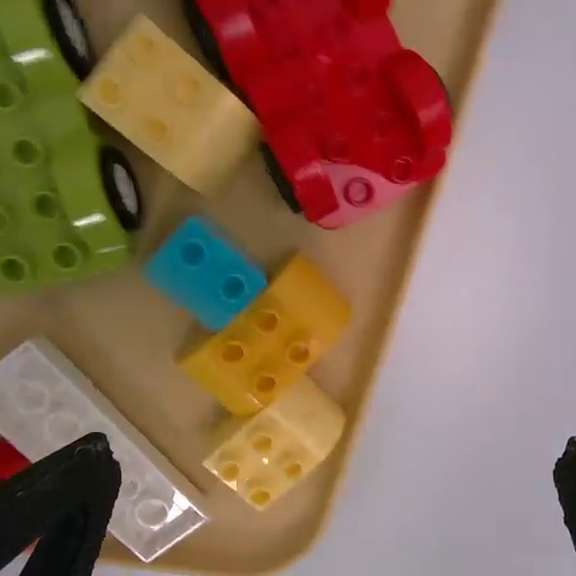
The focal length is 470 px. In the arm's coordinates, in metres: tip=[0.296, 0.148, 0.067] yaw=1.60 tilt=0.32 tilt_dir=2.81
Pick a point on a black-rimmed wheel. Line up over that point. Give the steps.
Black-rimmed wheel: pixel (121, 186)
Spot straight below the gripper: (311, 357)
Error right in the image ~ -0.061 m
Error up in the image ~ 0.060 m
Image right, in the arm's axes = (cos(yaw), sin(yaw)) = (cos(1.60), sin(1.60)) = (-0.029, 1.000)
Image up, in the arm's axes = (-sin(yaw), cos(yaw)) = (-1.000, -0.029)
Move = error right * image right + error up * image up = -0.061 * (-0.029, 1.000) + 0.060 * (-1.000, -0.029) = (-0.058, -0.063) m
Target = tip + move = (0.296, 0.148) + (-0.058, -0.063) = (0.238, 0.085) m
Distance to move = sqrt((-0.058)**2 + (-0.063)**2) = 0.086 m
Lined up before moving (within 0.02 m)? 0.086 >= 0.02, so no
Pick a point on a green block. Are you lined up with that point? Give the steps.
Green block: pixel (28, 221)
Spot straight below the gripper: (311, 357)
Error right in the image ~ -0.088 m
Error up in the image ~ 0.049 m
Image right, in the arm's axes = (cos(yaw), sin(yaw)) = (cos(1.60), sin(1.60)) = (-0.029, 1.000)
Image up, in the arm's axes = (-sin(yaw), cos(yaw)) = (-1.000, -0.029)
Move = error right * image right + error up * image up = -0.088 * (-0.029, 1.000) + 0.049 * (-1.000, -0.029) = (-0.046, -0.089) m
Target = tip + move = (0.296, 0.148) + (-0.046, -0.089) = (0.250, 0.059) m
Distance to move = sqrt((-0.046)**2 + (-0.089)**2) = 0.100 m
Lined up (within 0.02 m)? 0.100 >= 0.02, so no
